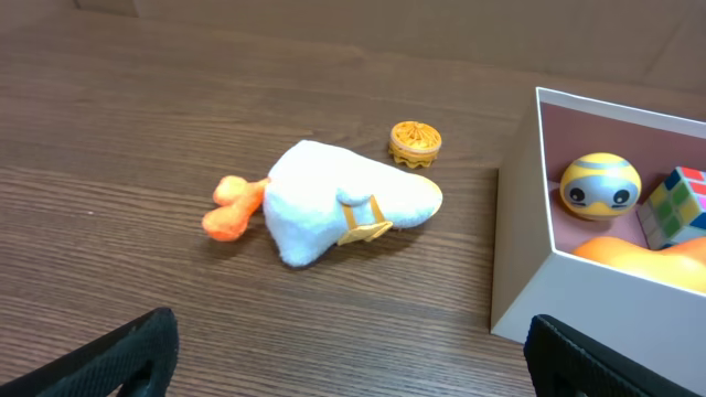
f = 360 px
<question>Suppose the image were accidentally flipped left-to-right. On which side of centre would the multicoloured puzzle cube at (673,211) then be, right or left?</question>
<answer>left</answer>
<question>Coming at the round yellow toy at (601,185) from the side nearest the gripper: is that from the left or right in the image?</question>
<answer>left</answer>
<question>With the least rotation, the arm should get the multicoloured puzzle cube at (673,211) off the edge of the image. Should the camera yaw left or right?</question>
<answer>left</answer>
